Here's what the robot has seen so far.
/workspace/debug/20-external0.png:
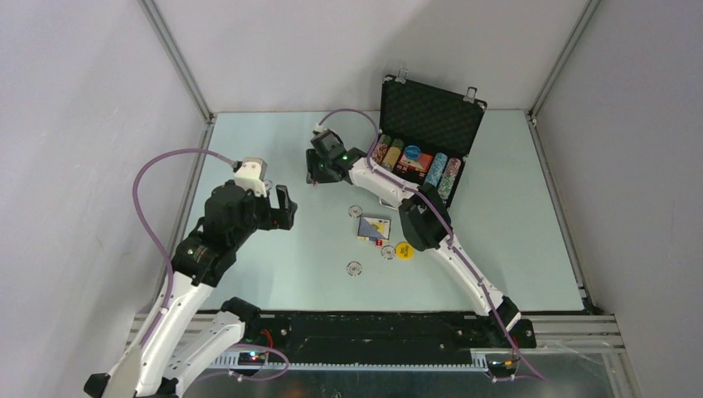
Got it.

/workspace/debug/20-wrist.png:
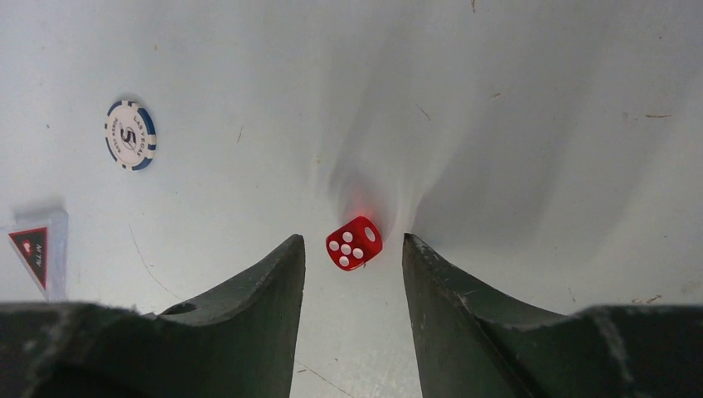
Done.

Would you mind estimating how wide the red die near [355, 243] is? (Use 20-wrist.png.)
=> 25 mm.
